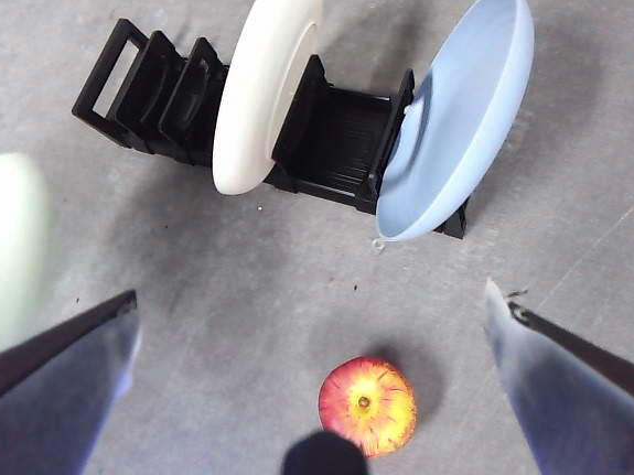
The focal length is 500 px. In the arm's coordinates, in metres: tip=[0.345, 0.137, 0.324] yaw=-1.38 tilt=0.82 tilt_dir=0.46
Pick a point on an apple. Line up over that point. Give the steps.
Apple: at (367, 406)
Going straight down, the gripper lands at: (411, 382)
Offset right in the picture ≈ -0.030 m
Offset up in the picture ≈ -0.017 m
Picture right, in the arm's axes = (cos(yaw), sin(yaw)) = (cos(-1.38), sin(-1.38)) = (0.190, -0.982)
Picture up, in the arm's axes = (-sin(yaw), cos(yaw)) = (0.982, 0.190)
Move = offset right × picture right + offset up × picture up = -0.030 × (0.190, -0.982) + (-0.017) × (0.982, 0.190) = (-0.022, 0.026) m
Target = tip + move = (0.345, 0.137) + (-0.022, 0.026) = (0.323, 0.163) m
Length of the move = √((-0.022)² + 0.026²) = 0.034 m
Already lined up (within 0.02 m)? 0.034 ≥ 0.02, so no
